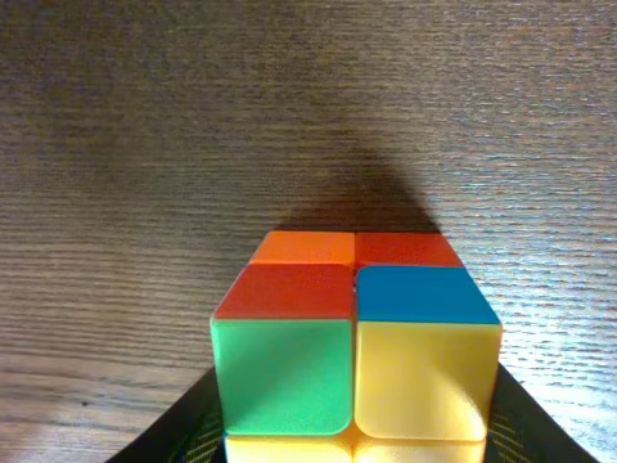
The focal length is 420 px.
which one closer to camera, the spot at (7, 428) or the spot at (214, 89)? spot at (214, 89)
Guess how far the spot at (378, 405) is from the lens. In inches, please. 2.9
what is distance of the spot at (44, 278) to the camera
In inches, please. 5.2
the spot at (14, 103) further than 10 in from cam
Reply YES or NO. NO
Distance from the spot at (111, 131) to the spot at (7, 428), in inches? 4.5
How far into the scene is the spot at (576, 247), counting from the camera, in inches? 4.4
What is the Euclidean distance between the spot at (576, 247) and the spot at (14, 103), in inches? 6.3
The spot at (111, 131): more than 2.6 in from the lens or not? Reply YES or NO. YES
